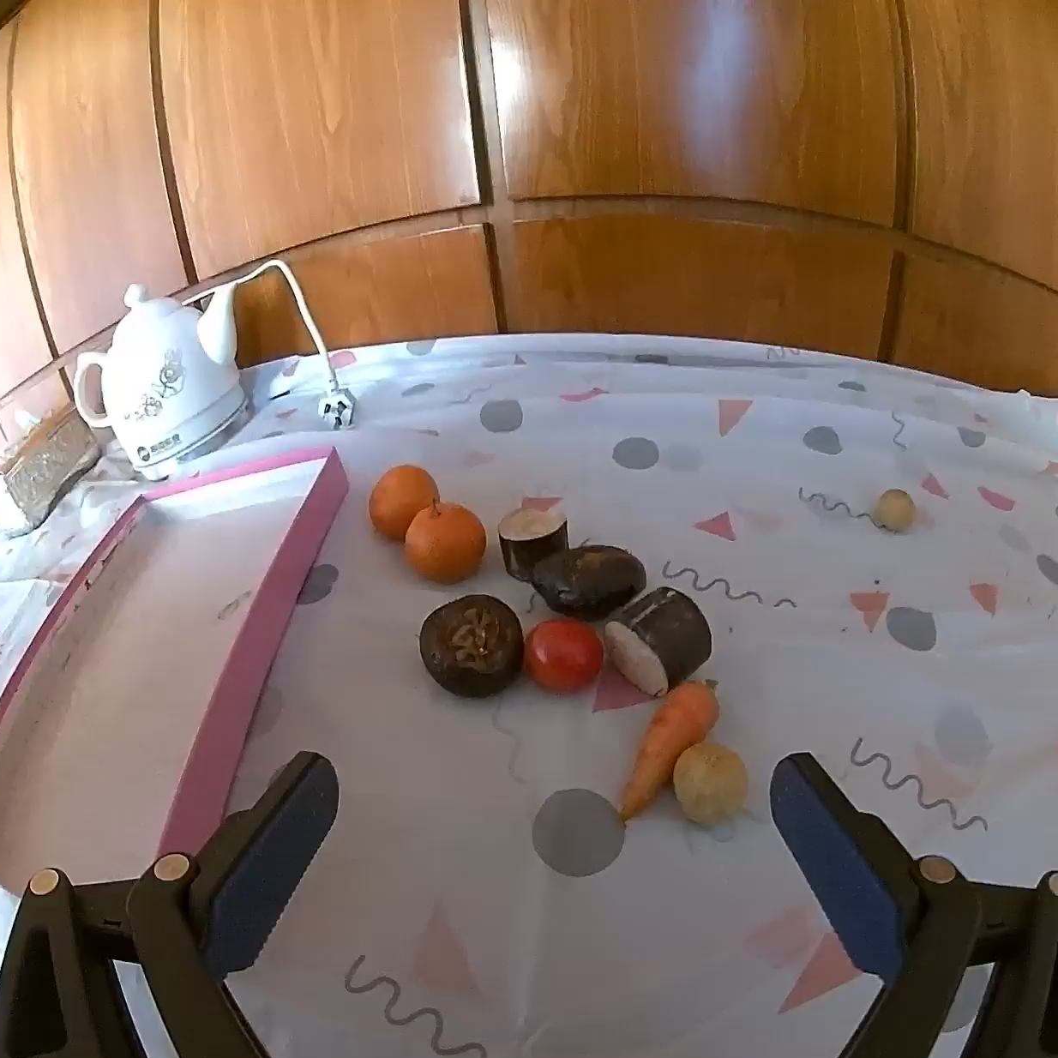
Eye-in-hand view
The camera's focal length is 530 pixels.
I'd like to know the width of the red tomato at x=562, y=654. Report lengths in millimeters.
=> around 30 mm
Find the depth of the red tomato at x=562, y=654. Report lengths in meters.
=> around 0.198 m
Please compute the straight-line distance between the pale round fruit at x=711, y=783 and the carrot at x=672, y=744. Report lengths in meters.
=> around 0.022 m
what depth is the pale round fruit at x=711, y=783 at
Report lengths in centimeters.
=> around 15.3 cm
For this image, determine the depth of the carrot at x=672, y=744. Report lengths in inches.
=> around 6.8 in
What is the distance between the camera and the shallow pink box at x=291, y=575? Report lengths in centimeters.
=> around 24.1 cm
